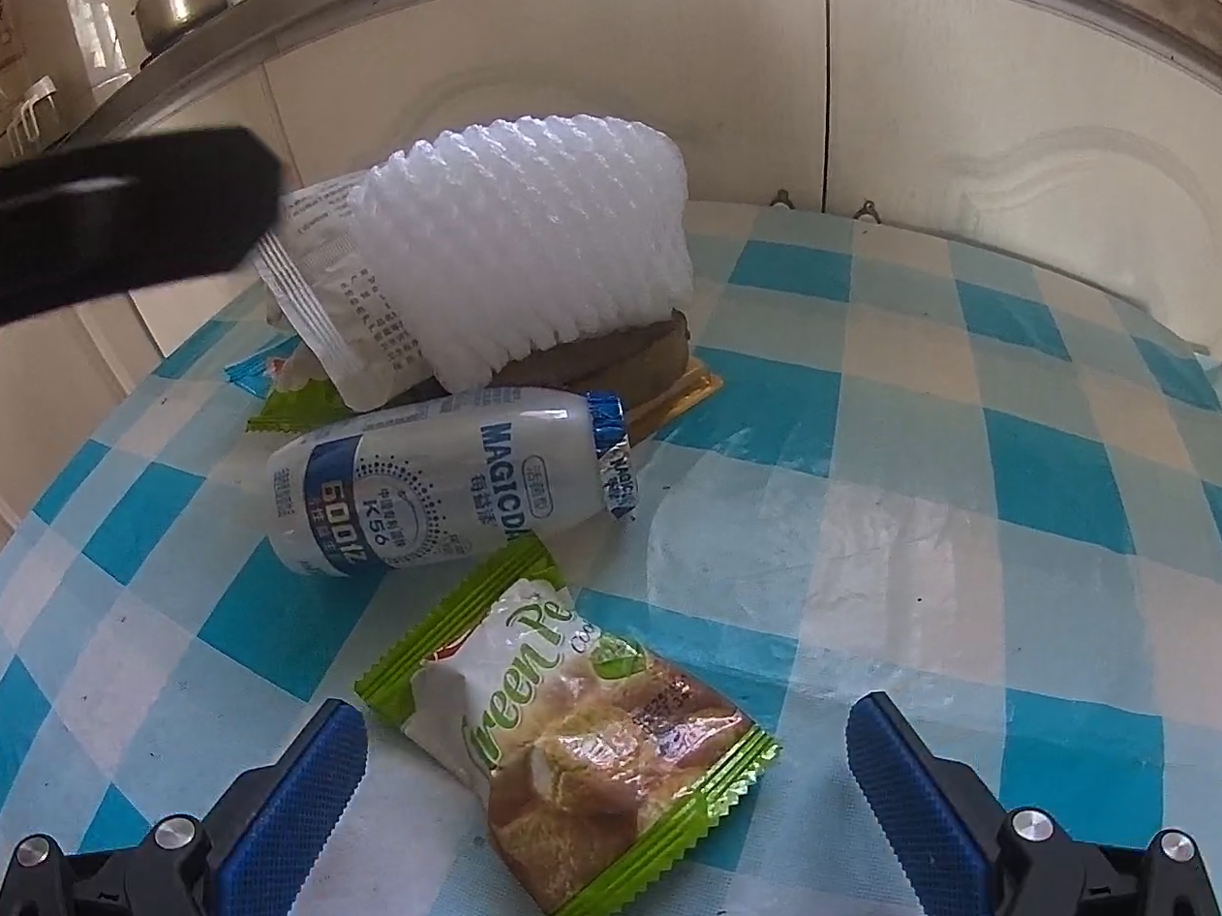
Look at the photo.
Prompt: Would you mind estimating how wide the white plastic bottle is?
Response: Side to side, the width of the white plastic bottle is about 3.8 centimetres.

Prompt: nearer the camera? the snack wrapper at (598,758) or the white plastic bottle
Response: Of the snack wrapper at (598,758) and the white plastic bottle, the shallower in depth is the snack wrapper.

